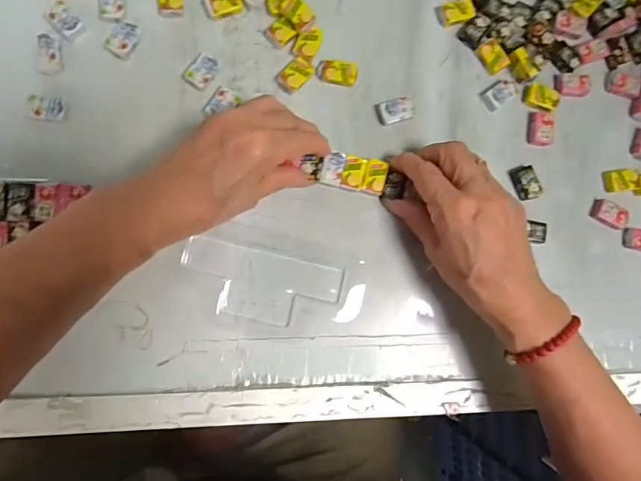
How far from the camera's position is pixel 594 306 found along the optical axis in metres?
0.366

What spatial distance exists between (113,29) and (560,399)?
395 millimetres

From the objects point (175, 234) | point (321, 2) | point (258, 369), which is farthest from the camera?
point (321, 2)

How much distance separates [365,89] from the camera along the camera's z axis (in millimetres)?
348

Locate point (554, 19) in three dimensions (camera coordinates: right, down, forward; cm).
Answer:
(19.8, -18.6, 37.2)

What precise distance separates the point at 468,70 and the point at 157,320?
1.036ft

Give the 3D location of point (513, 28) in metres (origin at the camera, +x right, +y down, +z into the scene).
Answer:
(0.159, -0.176, 0.364)

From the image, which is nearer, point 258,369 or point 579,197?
point 258,369

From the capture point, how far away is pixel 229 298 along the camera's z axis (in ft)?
1.050

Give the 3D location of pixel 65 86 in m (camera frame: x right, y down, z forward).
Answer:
(-0.188, -0.114, 0.320)

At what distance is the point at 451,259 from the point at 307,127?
0.133 meters

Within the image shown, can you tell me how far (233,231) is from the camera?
32.5 cm

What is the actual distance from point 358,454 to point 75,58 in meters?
0.421

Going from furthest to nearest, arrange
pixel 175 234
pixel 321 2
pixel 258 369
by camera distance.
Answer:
1. pixel 321 2
2. pixel 258 369
3. pixel 175 234

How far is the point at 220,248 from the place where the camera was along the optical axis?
32.1cm

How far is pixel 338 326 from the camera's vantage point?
1.072 ft

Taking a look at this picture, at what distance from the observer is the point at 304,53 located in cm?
33.8

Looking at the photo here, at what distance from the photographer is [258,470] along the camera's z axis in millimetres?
408

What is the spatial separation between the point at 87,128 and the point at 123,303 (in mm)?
131

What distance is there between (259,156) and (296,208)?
0.265 ft

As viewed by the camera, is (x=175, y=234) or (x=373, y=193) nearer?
(x=175, y=234)

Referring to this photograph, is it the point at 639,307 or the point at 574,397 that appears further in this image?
the point at 639,307

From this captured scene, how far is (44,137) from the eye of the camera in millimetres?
311
